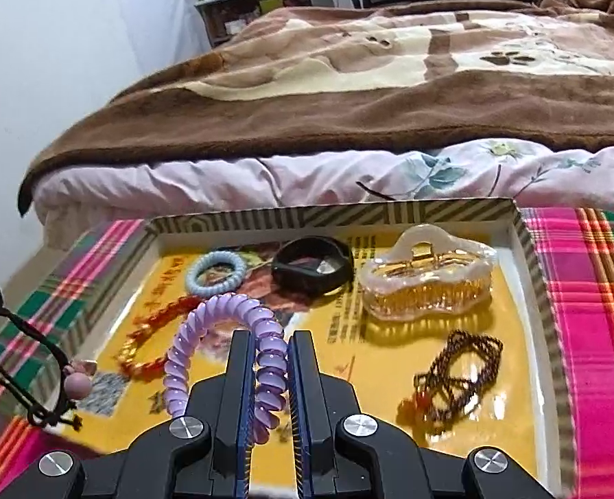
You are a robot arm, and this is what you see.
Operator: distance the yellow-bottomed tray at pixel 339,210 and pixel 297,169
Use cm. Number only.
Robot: 25.5
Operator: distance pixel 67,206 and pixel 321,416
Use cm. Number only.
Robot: 77.3
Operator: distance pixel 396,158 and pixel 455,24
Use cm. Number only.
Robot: 102.7
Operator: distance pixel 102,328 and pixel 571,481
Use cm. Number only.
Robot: 33.0
